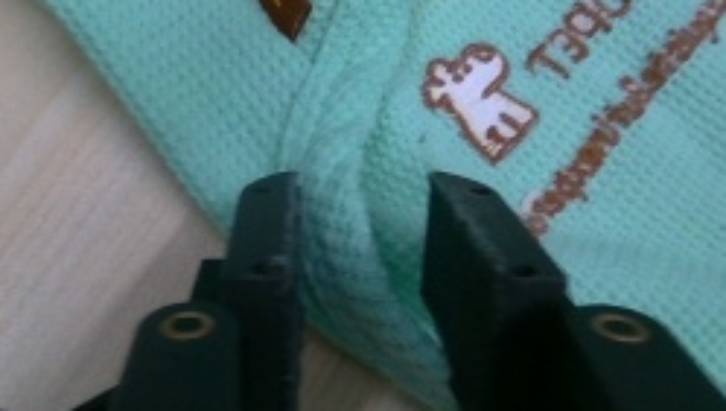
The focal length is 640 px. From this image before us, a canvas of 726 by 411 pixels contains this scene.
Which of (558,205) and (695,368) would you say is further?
(558,205)

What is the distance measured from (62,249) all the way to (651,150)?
0.357 feet

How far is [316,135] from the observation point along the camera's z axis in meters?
0.100

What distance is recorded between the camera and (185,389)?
0.060 meters

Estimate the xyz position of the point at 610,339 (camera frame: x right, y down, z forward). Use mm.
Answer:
(26, 14, 68)

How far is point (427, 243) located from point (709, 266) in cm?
5.3

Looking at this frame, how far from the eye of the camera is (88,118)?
0.390 feet

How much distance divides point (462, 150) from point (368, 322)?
1.34 inches

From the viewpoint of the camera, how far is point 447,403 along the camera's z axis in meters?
0.106

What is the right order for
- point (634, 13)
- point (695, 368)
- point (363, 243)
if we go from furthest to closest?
point (634, 13) → point (363, 243) → point (695, 368)

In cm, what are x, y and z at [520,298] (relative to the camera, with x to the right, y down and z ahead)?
(1.8, 1.0, 7.3)

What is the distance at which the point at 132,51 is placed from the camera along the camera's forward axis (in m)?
0.099

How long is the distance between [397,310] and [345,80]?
0.037 meters

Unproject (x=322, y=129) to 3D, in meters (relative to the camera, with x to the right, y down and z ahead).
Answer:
(-0.007, -0.012, 0.100)

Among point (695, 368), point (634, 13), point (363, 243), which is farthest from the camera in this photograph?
point (634, 13)

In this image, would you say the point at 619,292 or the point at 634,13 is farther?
the point at 634,13

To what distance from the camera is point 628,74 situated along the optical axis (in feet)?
0.410

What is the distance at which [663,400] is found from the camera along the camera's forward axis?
0.060 m

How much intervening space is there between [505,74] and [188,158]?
0.193 feet

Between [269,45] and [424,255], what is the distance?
0.044m

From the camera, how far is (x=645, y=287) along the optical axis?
10.7 cm

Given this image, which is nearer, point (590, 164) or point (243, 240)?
point (243, 240)

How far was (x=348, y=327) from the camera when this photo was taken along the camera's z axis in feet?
0.315
